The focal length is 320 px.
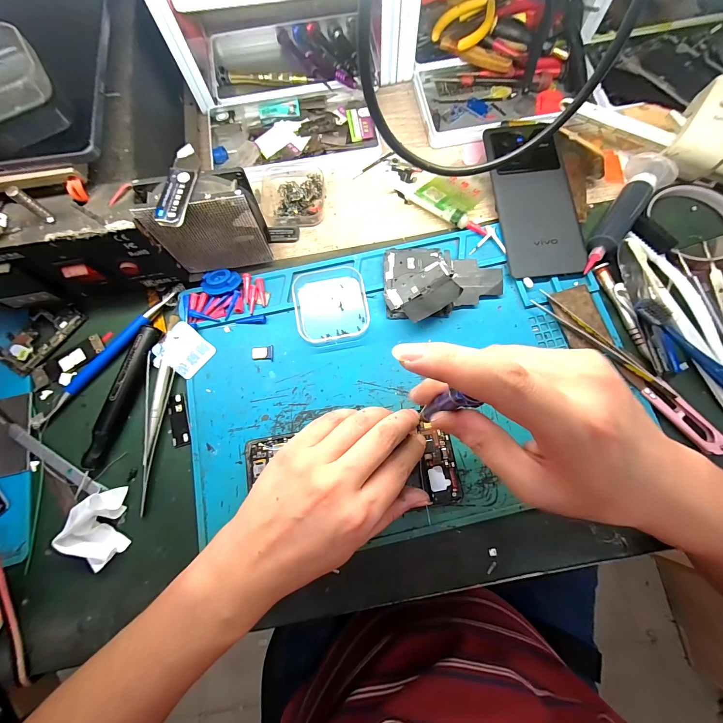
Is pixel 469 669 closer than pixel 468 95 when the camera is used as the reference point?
Yes

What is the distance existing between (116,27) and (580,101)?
1.084ft

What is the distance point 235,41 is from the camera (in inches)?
14.75

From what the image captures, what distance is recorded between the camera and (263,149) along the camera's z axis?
13.34 inches

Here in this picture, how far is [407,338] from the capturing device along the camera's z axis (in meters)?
0.285

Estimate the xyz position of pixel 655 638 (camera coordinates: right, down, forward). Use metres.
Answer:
(0.776, 0.730, 0.838)

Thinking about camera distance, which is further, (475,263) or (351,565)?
(475,263)

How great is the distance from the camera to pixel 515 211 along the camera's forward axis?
30.0cm

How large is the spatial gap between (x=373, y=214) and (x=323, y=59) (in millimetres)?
192

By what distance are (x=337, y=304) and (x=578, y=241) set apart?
22.9cm

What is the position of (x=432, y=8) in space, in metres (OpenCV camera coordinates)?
(0.078, -0.385, 0.347)

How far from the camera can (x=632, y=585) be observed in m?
0.879

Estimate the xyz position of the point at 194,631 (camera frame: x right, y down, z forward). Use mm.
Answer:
(-93, 151, 177)

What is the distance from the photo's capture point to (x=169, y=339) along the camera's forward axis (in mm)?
277

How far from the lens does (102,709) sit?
175mm

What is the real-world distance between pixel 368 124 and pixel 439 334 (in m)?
0.243

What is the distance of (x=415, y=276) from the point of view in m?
0.288

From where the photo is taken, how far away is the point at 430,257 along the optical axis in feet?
0.956

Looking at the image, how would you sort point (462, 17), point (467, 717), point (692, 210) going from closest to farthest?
point (467, 717) < point (692, 210) < point (462, 17)

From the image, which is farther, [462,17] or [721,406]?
[462,17]

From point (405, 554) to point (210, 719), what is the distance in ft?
3.549

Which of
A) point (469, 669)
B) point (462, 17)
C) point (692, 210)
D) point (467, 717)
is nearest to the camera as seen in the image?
point (467, 717)

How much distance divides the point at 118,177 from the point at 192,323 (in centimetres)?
11.7
